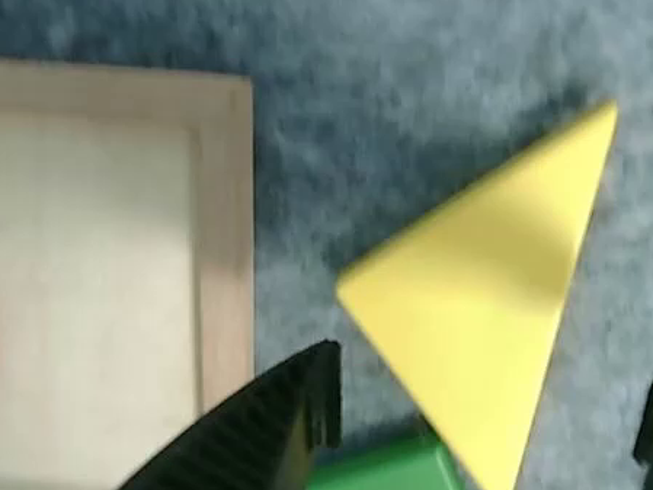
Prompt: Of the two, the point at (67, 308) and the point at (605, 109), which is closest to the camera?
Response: the point at (605, 109)

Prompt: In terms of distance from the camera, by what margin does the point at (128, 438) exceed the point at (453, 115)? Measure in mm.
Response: roughly 30mm

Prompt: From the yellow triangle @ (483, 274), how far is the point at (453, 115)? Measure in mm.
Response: roughly 34mm

